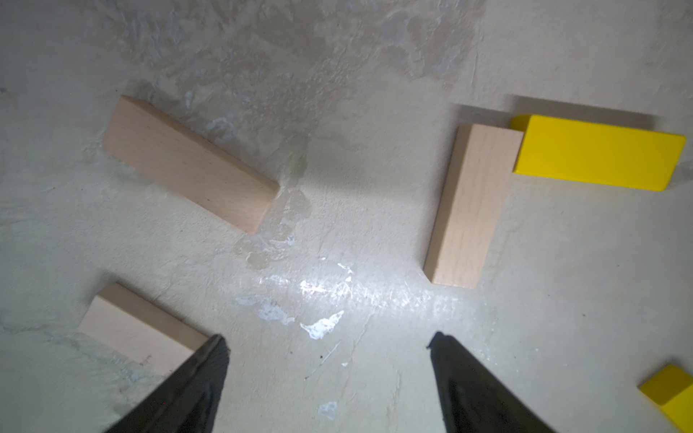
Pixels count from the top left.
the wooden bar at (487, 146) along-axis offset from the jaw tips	6.8 cm
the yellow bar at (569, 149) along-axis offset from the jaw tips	6.8 cm
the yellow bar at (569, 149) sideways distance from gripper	12.4 cm right
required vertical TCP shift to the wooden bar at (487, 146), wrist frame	5.8 cm up
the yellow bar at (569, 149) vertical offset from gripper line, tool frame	5.7 cm up
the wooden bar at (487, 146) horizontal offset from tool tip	8.0 cm right
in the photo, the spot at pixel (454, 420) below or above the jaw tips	below
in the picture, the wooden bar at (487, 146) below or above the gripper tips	above
